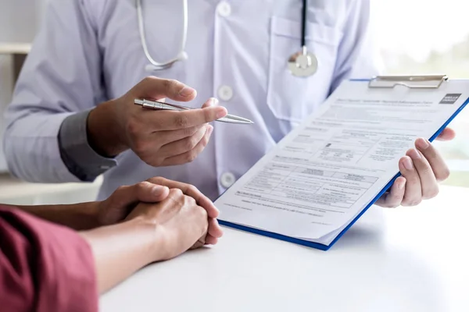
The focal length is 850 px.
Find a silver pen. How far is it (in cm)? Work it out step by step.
Location: (184, 108)
Endpoints: (134, 101), (252, 122)
Apparent size = sqrt((252 - 134)^2 + (122 - 101)^2) = 120 px
Physical size ≈ 13.9 cm
Distance = focal length * physical size / apparent size = 850 * 13.9 / 120 = 98.5 cm
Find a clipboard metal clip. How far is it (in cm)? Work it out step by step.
Location: (408, 81)
Endpoints: (368, 83), (447, 79)
Apparent size = sqrt((447 - 368)^2 + (83 - 79)^2) = 79 px
Physical size ≈ 9.9 cm
Distance = focal length * physical size / apparent size = 850 * 9.9 / 79 = 106.5 cm
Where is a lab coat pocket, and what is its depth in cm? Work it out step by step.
Location: (291, 86)
Endpoints: (289, 121), (308, 23)
Apparent size = sqrt((308 - 289)^2 + (121 - 23)^2) = 100 px
Physical size ≈ 14.0 cm
Distance = focal length * physical size / apparent size = 850 * 14.0 / 100 = 119.0 cm
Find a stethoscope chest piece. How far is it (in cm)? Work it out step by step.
Location: (302, 63)
Endpoints: (288, 65), (316, 62)
Apparent size = sqrt((316 - 288)^2 + (65 - 62)^2) = 28 px
Physical size ≈ 3.9 cm
Distance = focal length * physical size / apparent size = 850 * 3.9 / 28 = 118.4 cm
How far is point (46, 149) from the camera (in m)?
1.140
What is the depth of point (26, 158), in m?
1.174
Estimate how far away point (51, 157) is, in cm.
114.2
